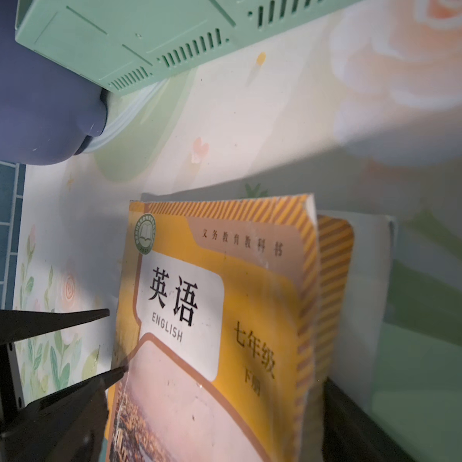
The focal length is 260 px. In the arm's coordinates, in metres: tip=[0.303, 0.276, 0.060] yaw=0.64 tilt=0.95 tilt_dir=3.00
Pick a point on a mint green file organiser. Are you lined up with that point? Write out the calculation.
Mint green file organiser: pixel (128, 44)
Spot straight below the gripper: (229, 373)
Gap right in the image ~ -0.072 m
Gap up in the image ~ 0.180 m
Image right, in the arm's axes = (cos(yaw), sin(yaw)) = (cos(0.64), sin(0.64)) = (0.802, 0.597)
Image up, in the arm's axes = (-sin(yaw), cos(yaw)) = (-0.597, 0.802)
Move = gap right * image right + gap up * image up = -0.072 * (0.802, 0.597) + 0.180 * (-0.597, 0.802) = (-0.165, 0.101) m
New position = tip + move = (0.303, 0.276) + (-0.165, 0.101) = (0.138, 0.377) m
Length of the move = sqrt((-0.165)**2 + 0.101**2) = 0.193 m
Lined up (within 0.02 m)? 0.193 >= 0.02, so no
